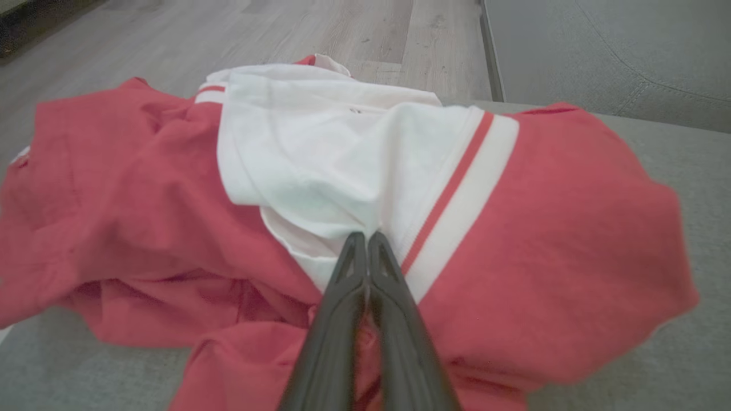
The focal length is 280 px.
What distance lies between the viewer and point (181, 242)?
0.356 feet

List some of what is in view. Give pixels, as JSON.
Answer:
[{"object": "red-and-white garment", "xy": [531, 228]}]

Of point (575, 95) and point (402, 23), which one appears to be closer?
point (575, 95)

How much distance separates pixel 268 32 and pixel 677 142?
1307mm

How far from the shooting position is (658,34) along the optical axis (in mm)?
366

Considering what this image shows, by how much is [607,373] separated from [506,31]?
0.770 m

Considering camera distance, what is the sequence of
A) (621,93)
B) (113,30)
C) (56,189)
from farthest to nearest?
(113,30) > (621,93) > (56,189)

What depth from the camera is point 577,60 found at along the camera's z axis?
1.305ft

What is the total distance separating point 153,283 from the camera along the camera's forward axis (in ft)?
0.403

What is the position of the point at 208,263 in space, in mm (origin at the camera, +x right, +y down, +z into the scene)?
(-65, 19, 114)

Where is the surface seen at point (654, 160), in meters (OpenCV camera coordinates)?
(0.211, -0.042, 0.195)

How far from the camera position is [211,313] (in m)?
0.122

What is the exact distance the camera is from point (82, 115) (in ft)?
0.551

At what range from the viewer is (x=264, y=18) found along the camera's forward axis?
119.3 cm

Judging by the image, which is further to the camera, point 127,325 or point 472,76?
point 472,76

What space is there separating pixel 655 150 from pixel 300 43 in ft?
3.800

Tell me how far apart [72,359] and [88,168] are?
0.328 feet

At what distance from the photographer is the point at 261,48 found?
1.042m
